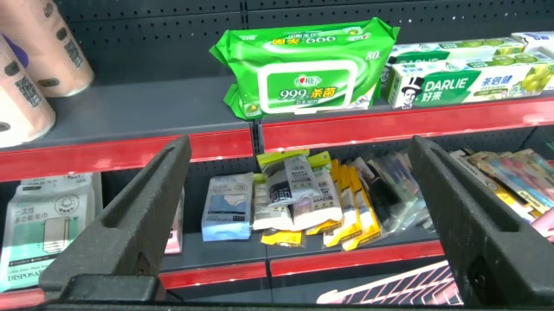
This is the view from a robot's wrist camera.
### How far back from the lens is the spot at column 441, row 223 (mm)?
100 mm

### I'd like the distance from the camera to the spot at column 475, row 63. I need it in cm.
39.5 cm

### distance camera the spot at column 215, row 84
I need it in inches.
18.1 in

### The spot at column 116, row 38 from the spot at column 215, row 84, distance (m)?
0.260 m

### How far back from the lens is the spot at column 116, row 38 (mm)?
550 mm

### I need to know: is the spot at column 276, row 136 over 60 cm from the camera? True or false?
False

